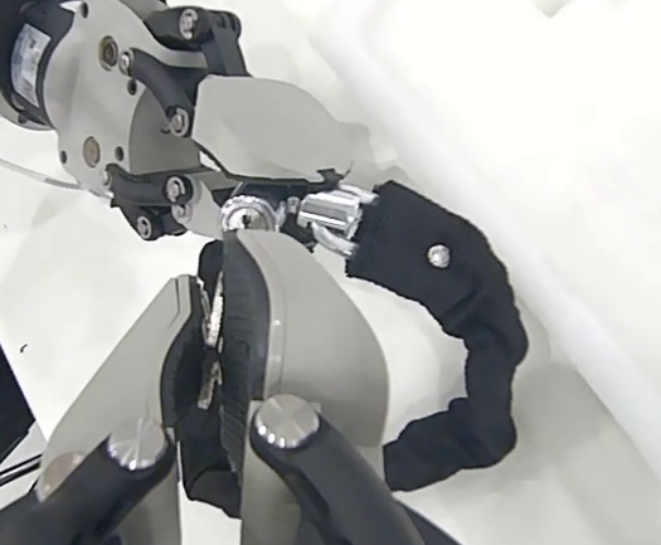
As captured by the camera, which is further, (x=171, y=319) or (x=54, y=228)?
(x=54, y=228)

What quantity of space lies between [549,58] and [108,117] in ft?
0.546

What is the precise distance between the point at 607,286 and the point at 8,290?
1.378 feet

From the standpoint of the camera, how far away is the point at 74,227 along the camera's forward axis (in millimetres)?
408

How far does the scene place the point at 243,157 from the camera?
0.577ft

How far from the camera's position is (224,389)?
0.117 metres

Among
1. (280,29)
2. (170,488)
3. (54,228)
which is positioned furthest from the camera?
(54,228)

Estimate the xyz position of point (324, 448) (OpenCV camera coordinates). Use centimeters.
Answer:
(-0.1, 2.5, 8.4)

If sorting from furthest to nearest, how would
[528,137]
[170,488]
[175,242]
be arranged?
[175,242]
[528,137]
[170,488]

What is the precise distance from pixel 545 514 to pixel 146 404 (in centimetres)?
22.3

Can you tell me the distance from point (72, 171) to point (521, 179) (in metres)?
0.178

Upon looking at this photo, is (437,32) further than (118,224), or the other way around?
(118,224)

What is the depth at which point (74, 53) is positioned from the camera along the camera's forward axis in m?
0.219

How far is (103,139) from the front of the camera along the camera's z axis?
0.220 meters

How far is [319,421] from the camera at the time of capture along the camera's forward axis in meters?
0.088

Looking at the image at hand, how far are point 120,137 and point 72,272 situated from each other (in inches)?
8.94

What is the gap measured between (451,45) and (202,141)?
12.1 centimetres

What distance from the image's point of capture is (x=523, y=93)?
235mm

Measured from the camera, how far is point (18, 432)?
2.189ft

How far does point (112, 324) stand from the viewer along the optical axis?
15.26 inches

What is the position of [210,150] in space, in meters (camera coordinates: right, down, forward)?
(-0.037, -0.037, 0.179)

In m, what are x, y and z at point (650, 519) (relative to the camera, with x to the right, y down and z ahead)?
(0.123, 0.096, 0.245)

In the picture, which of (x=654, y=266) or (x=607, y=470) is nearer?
(x=654, y=266)
